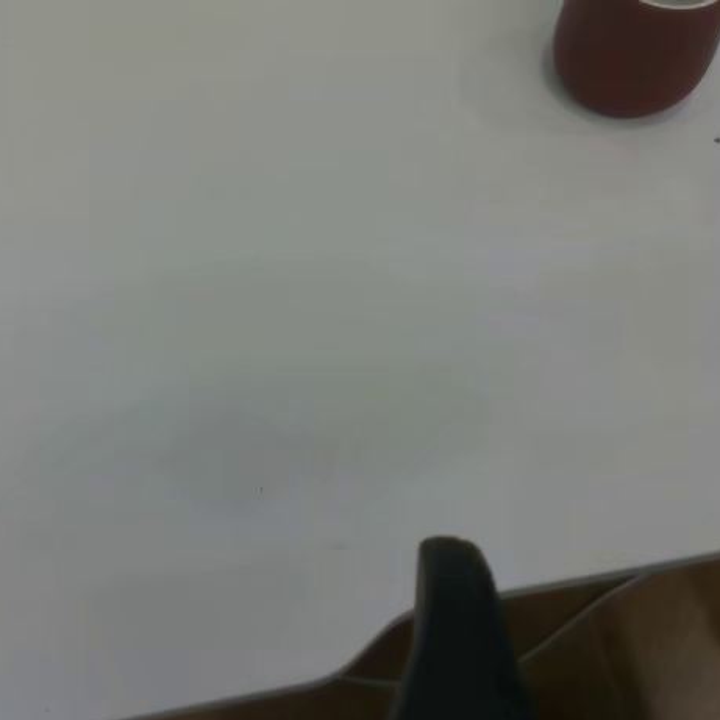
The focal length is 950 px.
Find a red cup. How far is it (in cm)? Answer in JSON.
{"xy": [633, 55], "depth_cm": 53.7}
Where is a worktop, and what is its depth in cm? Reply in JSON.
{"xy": [181, 345], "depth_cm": 51.9}
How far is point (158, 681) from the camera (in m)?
0.442
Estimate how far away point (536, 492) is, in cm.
48.2
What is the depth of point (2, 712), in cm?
43.5
